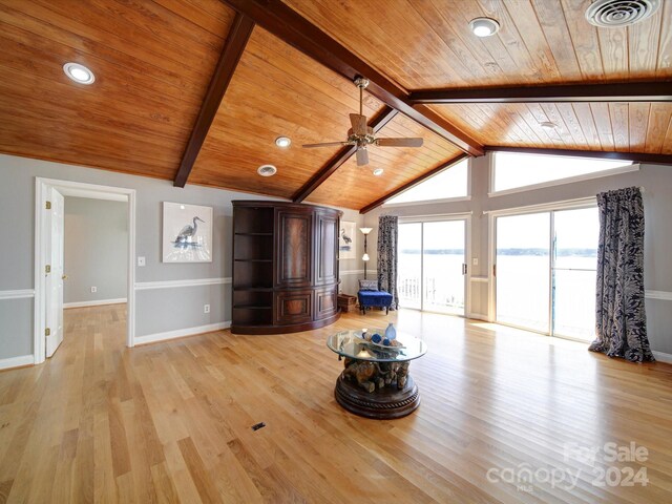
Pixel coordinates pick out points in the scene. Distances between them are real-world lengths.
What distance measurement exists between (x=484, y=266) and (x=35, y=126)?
661cm

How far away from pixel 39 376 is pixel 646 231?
23.9 feet

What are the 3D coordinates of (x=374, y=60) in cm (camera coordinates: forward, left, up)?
(254, -36, 181)

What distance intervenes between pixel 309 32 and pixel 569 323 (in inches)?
205

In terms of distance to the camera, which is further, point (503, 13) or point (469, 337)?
point (469, 337)

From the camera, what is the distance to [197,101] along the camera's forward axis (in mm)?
2844

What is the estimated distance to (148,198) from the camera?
150 inches

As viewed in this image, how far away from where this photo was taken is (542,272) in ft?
14.5

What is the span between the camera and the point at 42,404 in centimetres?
232

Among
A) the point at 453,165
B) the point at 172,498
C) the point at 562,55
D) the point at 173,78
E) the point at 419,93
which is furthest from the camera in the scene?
the point at 453,165

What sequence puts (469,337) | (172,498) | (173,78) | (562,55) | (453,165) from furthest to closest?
(453,165), (469,337), (173,78), (562,55), (172,498)

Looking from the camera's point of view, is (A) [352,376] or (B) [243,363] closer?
(A) [352,376]

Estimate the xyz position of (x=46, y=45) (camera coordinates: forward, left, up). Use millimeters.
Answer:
(2076, 2240, 1597)

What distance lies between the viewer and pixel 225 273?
458 centimetres

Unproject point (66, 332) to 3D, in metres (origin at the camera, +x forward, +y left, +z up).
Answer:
(4.27, 4.28, -1.28)

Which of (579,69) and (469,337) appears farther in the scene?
(469,337)

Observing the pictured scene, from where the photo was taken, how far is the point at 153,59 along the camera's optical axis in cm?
233

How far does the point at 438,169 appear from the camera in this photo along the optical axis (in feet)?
18.6

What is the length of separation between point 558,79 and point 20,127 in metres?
5.14

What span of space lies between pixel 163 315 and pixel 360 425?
3325mm

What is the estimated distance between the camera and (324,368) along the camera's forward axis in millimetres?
3104

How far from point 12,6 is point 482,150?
563 centimetres

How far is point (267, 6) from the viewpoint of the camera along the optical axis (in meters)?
1.98
